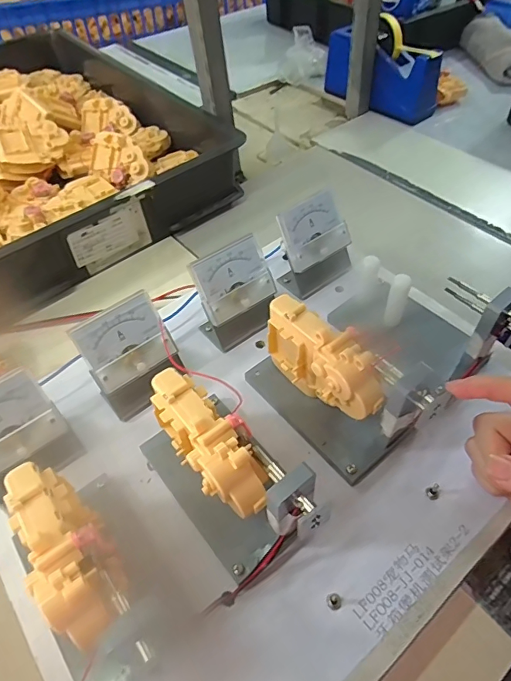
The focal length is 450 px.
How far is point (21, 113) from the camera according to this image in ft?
2.243

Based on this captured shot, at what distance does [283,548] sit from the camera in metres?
0.289

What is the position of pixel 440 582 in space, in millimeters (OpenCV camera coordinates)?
(113, 148, 277)

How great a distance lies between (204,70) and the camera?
0.578 meters

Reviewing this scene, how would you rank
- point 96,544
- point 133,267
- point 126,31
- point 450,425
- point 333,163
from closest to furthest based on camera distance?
point 96,544 → point 450,425 → point 133,267 → point 333,163 → point 126,31

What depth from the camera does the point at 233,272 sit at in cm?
37.7

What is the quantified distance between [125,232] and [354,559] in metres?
0.447

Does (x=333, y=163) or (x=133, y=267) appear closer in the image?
(x=133, y=267)

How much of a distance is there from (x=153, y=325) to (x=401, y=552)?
233mm

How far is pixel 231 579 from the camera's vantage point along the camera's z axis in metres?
0.281

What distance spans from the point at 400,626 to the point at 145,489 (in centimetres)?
18.3

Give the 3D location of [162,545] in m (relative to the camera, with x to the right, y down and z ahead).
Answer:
(-0.061, 0.134, 0.295)

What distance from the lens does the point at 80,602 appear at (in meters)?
0.215

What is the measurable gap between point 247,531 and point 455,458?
0.155 metres

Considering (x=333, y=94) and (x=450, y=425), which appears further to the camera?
(x=333, y=94)

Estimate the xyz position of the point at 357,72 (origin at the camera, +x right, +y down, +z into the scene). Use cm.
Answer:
(16.8, -44.4, 74.7)

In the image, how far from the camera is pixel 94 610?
0.218m

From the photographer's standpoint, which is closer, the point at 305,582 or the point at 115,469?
the point at 305,582

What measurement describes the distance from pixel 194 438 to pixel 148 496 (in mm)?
86

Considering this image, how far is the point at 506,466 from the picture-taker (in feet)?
0.788

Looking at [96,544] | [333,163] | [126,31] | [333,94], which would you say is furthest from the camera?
[126,31]

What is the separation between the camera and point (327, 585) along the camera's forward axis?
0.279 metres

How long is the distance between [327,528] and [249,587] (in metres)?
0.061
